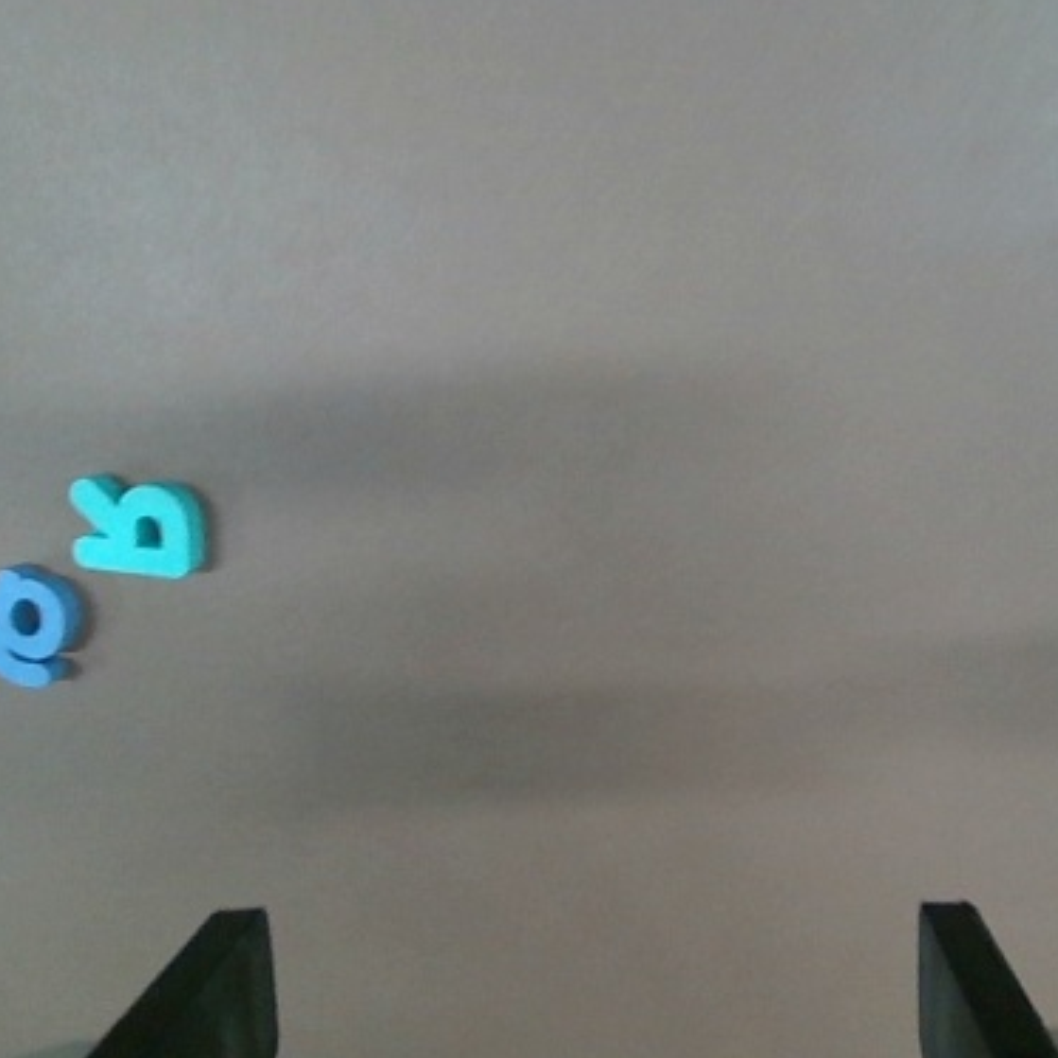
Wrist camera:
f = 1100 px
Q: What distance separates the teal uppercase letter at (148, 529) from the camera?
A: Approx. 30.1 centimeters
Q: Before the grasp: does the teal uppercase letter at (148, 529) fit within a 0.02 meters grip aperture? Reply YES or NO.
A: NO
